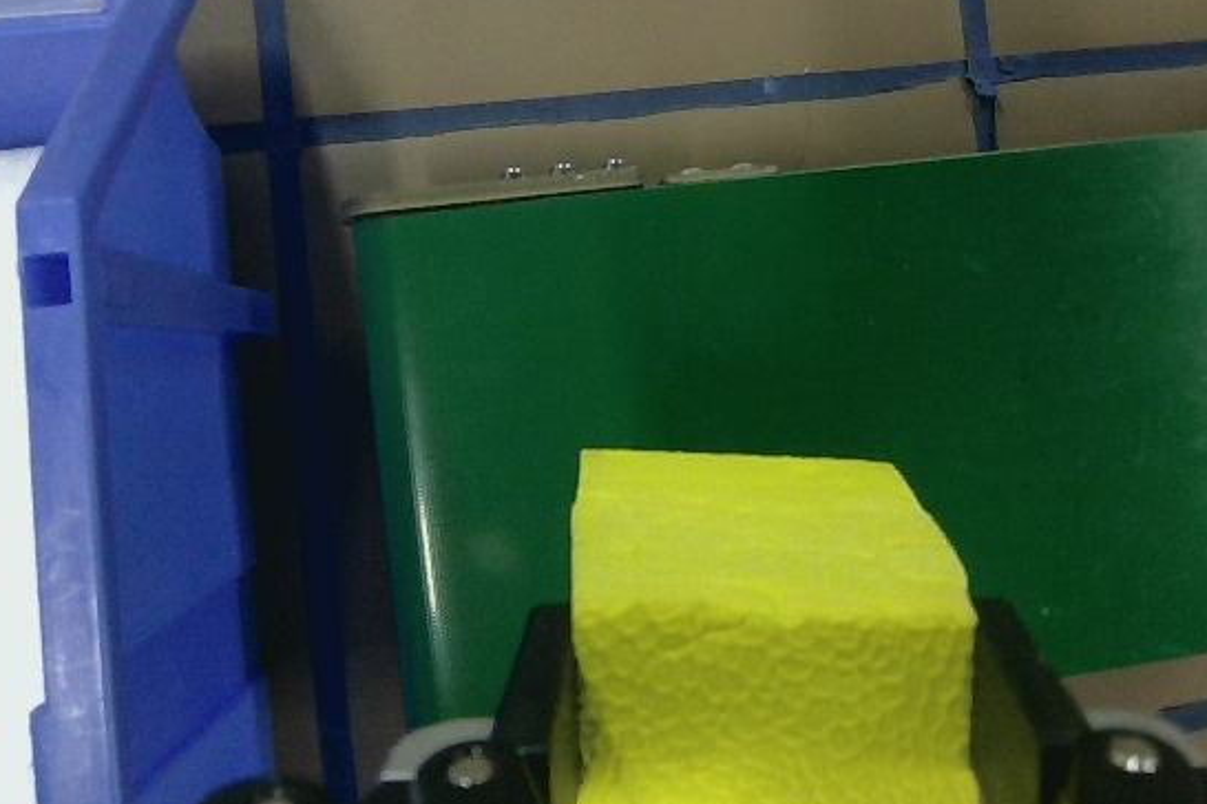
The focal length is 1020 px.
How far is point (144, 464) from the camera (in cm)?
23.3
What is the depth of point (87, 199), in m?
0.20
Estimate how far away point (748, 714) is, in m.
0.15
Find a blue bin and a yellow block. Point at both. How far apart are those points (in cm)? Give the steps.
Blue bin: pixel (153, 718), depth ≈ 22.2 cm
Yellow block: pixel (777, 619), depth ≈ 14.6 cm
Offset in the image plane ≈ 13.7 cm
Depth offset = 22.2 - 14.6 = 7.6 cm
Distance = √(offset in the image plane² + depth offset²) = √(13.7² + 7.6²) = 15.7 cm
